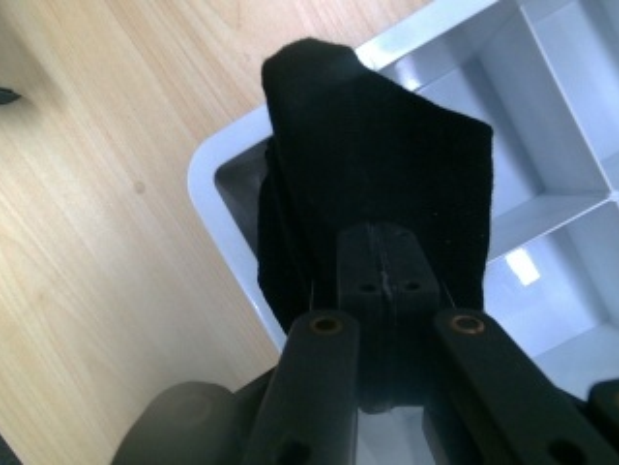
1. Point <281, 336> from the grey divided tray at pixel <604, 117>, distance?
Approx. 0.181 m
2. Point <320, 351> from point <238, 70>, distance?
Approx. 0.175 m
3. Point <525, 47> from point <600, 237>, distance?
Approx. 0.084 m
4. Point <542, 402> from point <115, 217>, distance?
Approx. 0.218 m
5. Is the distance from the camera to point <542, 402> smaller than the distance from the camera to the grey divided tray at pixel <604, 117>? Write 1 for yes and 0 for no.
1
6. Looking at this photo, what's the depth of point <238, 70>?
Approx. 0.205 m
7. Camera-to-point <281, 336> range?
Approx. 0.120 m
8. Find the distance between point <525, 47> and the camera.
Approx. 0.147 m
